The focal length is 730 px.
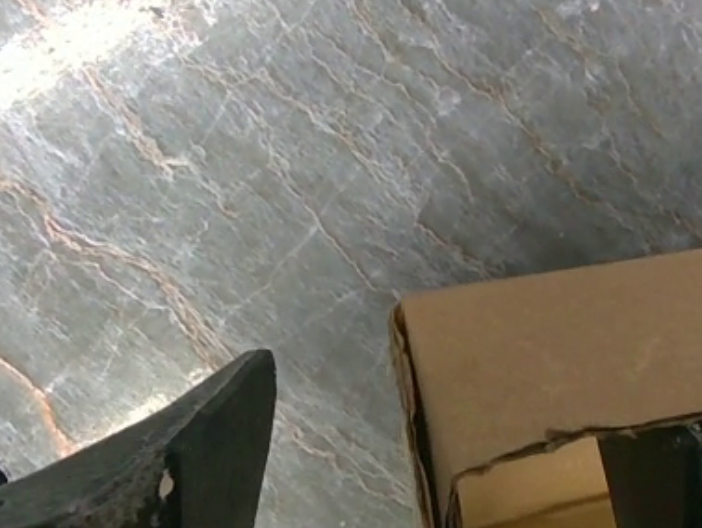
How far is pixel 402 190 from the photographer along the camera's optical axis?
17.7cm

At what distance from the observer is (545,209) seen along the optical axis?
0.18 metres

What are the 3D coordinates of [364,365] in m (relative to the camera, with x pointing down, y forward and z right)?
(0.026, 0.185, 0.004)

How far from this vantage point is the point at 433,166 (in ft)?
0.58

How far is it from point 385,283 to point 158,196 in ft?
0.19

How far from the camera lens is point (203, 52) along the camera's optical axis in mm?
170

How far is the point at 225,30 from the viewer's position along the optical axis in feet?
0.55

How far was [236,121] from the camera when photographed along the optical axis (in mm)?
173

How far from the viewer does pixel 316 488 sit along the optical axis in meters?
0.19

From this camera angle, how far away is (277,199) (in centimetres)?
17.6

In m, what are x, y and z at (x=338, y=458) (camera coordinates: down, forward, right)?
(0.051, 0.190, -0.003)

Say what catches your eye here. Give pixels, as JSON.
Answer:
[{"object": "cardboard box", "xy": [688, 307]}]

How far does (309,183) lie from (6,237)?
0.07m

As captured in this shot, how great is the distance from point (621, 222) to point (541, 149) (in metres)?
0.03

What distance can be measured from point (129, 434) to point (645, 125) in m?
0.14
